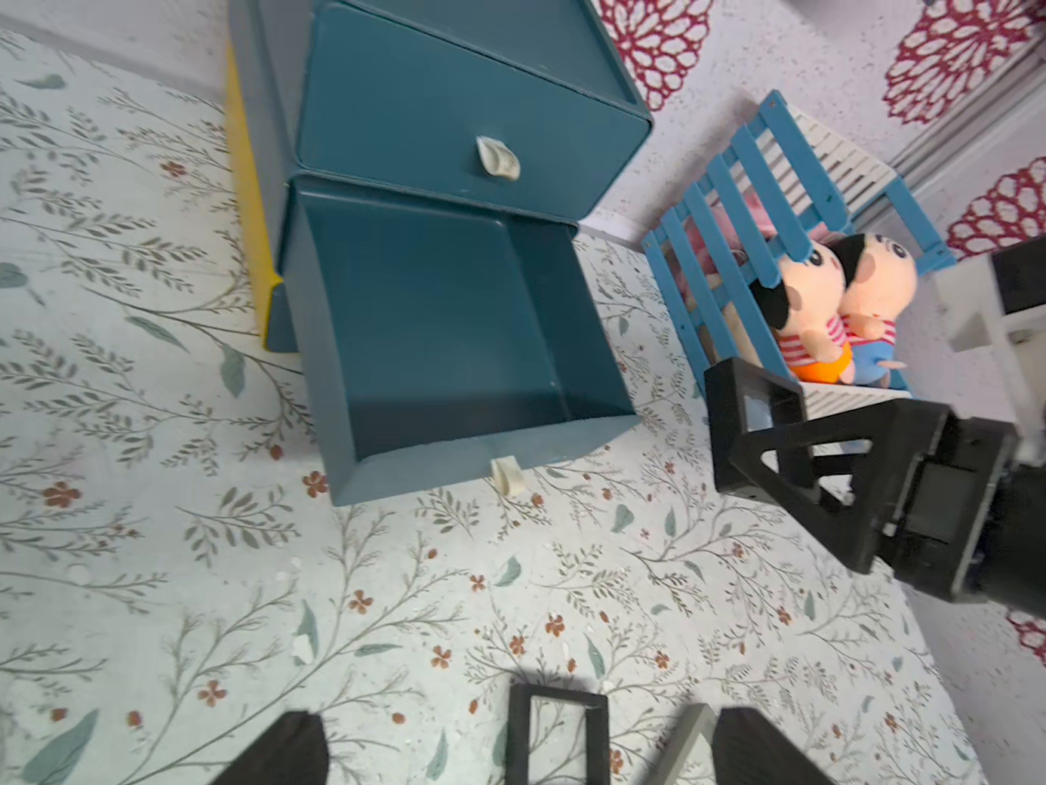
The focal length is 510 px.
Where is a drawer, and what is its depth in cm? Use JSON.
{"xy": [404, 96], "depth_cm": 23.1}
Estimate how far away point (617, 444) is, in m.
0.488
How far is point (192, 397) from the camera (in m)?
0.317
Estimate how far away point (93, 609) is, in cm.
25.4
